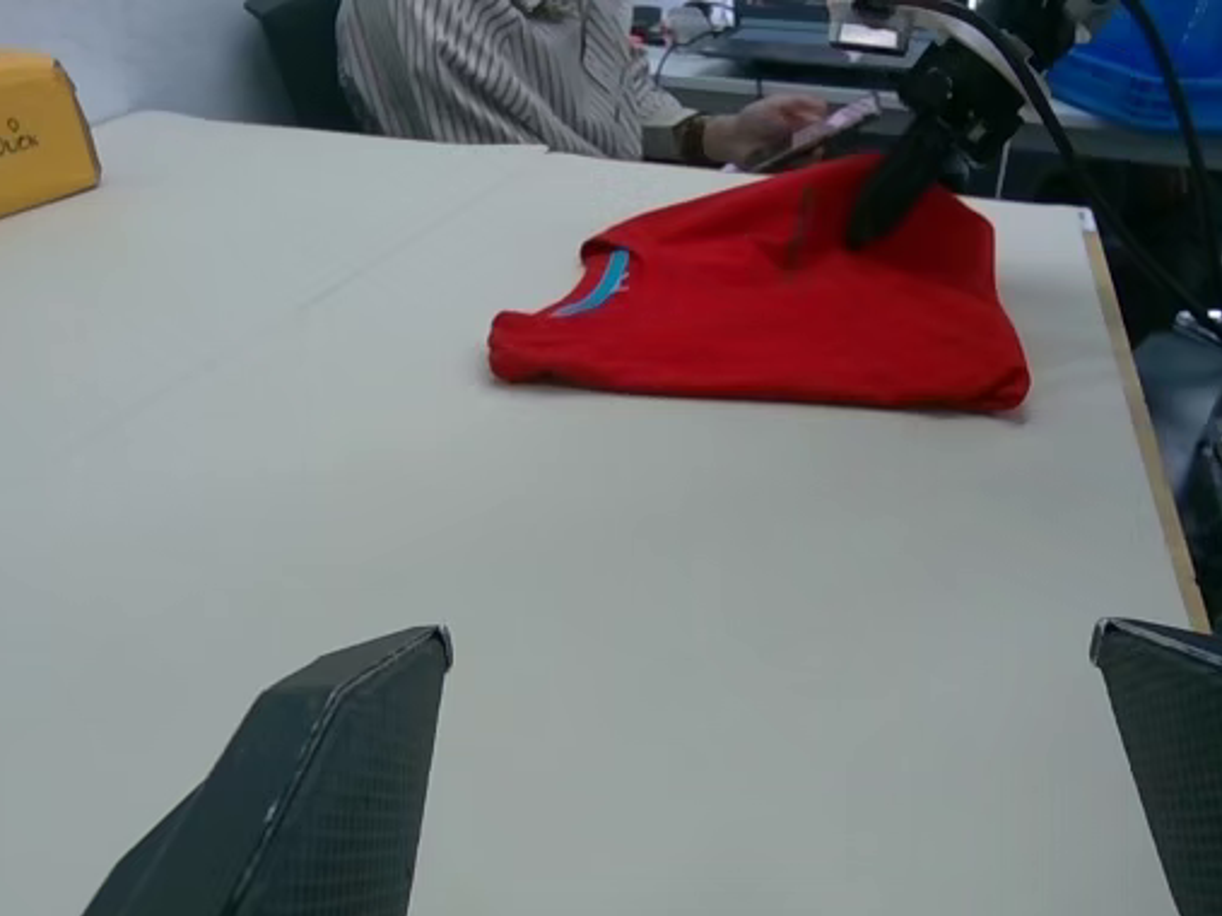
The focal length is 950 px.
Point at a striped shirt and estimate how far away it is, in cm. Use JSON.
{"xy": [553, 73], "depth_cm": 91.7}
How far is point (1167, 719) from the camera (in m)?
0.087
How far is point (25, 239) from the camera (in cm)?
56.0
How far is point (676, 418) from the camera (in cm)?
37.9
